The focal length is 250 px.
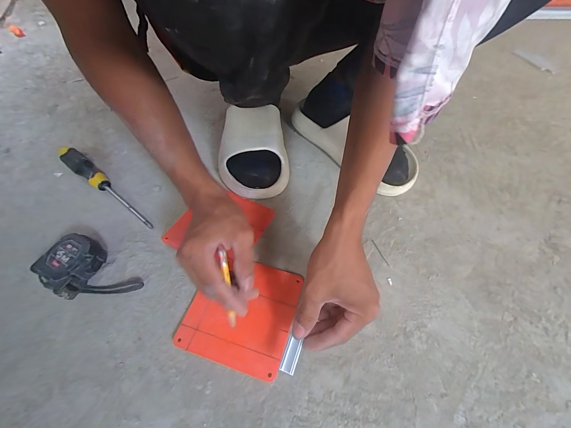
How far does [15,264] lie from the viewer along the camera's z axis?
0.350 metres

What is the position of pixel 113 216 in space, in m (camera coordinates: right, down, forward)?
(-0.270, 0.003, 0.399)

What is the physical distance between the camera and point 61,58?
67.5 centimetres

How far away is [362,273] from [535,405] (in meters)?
0.243

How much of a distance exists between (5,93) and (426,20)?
0.866 meters

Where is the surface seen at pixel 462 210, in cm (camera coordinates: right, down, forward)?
(29.1, -0.5, 41.8)

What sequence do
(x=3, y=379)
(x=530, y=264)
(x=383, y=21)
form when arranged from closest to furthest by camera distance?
1. (x=383, y=21)
2. (x=3, y=379)
3. (x=530, y=264)

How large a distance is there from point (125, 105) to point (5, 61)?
70.6 cm

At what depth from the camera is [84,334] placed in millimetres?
303

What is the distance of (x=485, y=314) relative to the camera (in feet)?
1.064

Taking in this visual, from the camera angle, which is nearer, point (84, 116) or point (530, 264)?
point (530, 264)

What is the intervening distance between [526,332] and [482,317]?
50mm

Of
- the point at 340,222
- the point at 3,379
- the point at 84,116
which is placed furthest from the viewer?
the point at 84,116

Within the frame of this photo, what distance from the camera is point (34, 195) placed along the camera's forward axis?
1.380 ft

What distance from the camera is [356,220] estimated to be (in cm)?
25.3

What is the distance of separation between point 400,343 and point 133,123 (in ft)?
1.335

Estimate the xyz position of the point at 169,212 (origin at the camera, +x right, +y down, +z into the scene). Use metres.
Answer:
(-0.182, -0.002, 0.398)

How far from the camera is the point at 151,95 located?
0.296 meters

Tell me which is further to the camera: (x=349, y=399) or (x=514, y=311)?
(x=514, y=311)

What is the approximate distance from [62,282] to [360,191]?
0.358 meters

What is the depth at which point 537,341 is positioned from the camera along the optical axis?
308 millimetres

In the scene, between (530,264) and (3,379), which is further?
(530,264)

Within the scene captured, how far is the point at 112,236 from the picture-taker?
376 millimetres
